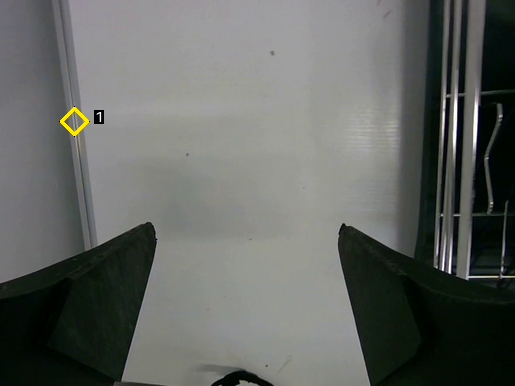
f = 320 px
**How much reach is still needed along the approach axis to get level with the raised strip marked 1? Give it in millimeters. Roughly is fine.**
About 248 millimetres.

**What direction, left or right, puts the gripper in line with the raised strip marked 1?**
Left.

